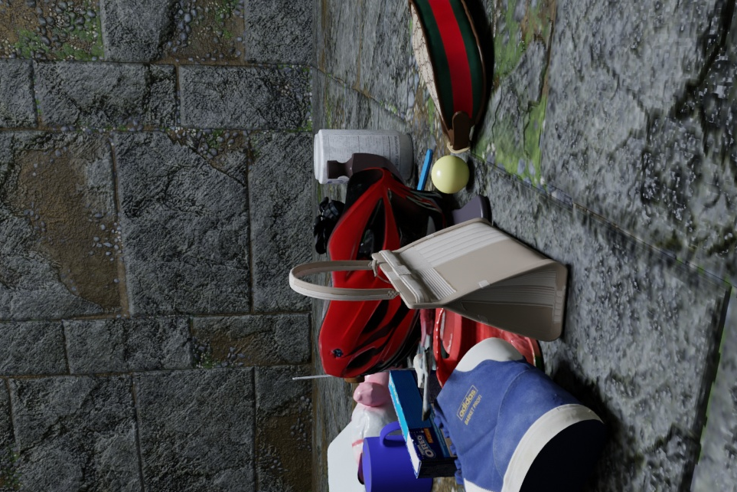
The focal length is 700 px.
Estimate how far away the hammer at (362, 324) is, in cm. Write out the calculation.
Edge pixels: (356, 153), (359, 381)
True size across the view: about 32.1 cm
Size in pixels = sqrt((359 - 356)^2 + (381 - 153)^2) = 228 px
Distance from the camera = focal length * true size / size in pixels = 700 * 32.1 / 228 = 98.6 cm
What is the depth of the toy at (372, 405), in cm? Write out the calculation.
Edge pixels: (359, 384), (361, 481)
True size across the view: about 14.9 cm
Size in pixels = sqrt((361 - 359)^2 + (481 - 384)^2) = 97 px
Distance from the camera = focal length * true size / size in pixels = 700 * 14.9 / 97 = 107.5 cm
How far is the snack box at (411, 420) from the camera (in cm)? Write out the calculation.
Edge pixels: (403, 369), (439, 477)
True size across the view: about 11.9 cm
Size in pixels = sqrt((439 - 403)^2 + (477 - 369)^2) = 114 px
Distance from the camera = focal length * true size / size in pixels = 700 * 11.9 / 114 = 73.1 cm
